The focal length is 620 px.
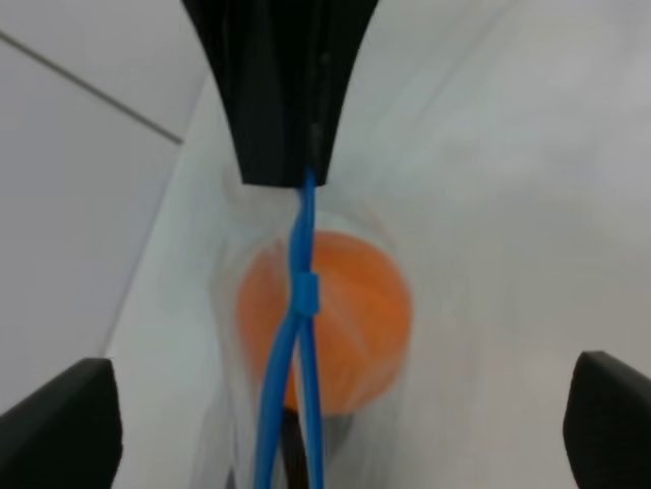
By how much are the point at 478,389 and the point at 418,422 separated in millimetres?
42

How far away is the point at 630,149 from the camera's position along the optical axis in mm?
323

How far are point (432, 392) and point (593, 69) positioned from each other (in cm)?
20.4

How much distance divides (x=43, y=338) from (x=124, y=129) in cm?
21.5

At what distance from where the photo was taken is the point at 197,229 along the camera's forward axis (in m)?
0.57

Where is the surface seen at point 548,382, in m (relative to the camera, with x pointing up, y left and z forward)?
(-0.069, -0.110, 0.306)

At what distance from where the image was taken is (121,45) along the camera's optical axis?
0.62m

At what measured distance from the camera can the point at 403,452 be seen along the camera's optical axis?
35.0 centimetres

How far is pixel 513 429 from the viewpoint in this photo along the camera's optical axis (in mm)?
310

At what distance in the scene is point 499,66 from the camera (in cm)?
40.3

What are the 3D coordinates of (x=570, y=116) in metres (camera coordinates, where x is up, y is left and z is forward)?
(0.070, -0.139, 0.354)

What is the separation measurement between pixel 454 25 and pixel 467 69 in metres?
0.04

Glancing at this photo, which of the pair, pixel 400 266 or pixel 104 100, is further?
pixel 104 100

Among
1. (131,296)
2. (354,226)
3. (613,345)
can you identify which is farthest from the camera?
(131,296)

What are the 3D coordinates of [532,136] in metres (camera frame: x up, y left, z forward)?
(0.062, -0.123, 0.367)

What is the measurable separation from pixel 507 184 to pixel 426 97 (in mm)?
106

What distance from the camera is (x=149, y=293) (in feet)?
1.94

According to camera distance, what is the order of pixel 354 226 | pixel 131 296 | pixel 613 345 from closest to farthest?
pixel 613 345 < pixel 354 226 < pixel 131 296

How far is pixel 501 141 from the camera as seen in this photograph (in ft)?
1.25

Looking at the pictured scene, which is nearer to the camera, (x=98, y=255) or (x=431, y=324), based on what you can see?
(x=431, y=324)

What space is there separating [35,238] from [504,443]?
42.9cm

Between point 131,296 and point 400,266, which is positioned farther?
point 131,296

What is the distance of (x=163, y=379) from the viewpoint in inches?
20.76
